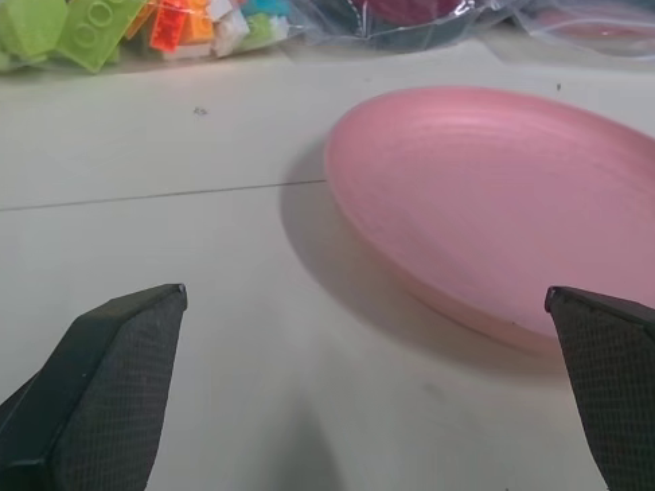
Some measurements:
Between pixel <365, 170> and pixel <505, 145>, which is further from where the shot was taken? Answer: Pixel <505, 145>
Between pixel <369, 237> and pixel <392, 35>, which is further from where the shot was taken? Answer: Pixel <392, 35>
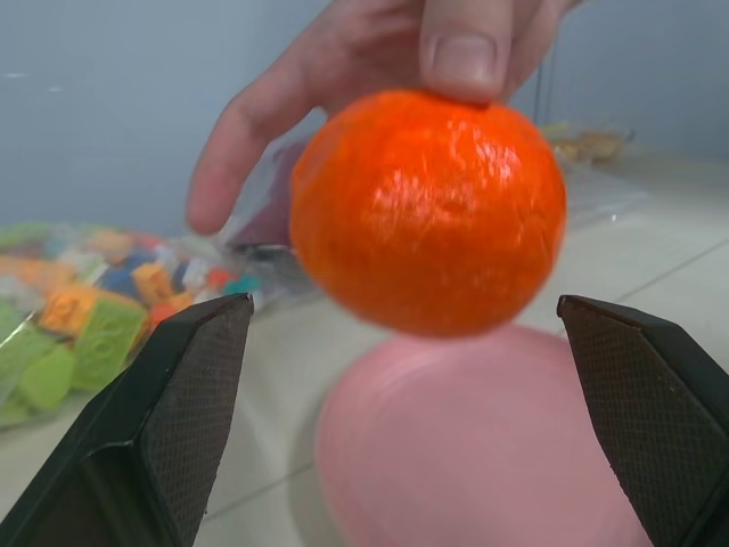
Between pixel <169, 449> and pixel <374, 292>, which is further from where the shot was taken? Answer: Pixel <374, 292>
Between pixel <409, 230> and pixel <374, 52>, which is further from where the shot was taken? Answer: Pixel <374, 52>
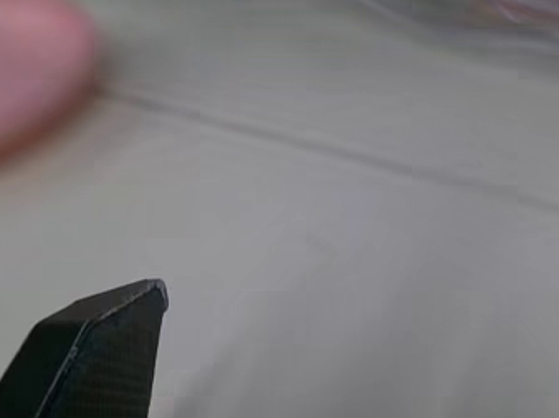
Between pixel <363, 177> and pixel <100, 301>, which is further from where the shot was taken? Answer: Pixel <363, 177>
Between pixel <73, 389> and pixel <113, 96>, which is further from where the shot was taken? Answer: Pixel <113, 96>
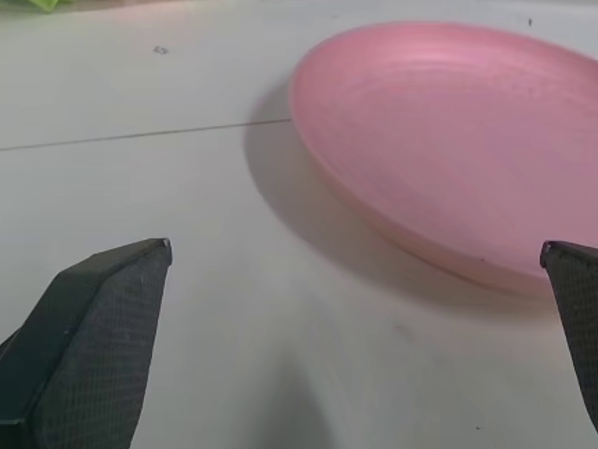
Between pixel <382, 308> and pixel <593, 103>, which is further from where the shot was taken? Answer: Pixel <593, 103>
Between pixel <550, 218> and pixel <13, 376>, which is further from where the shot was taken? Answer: Pixel <550, 218>
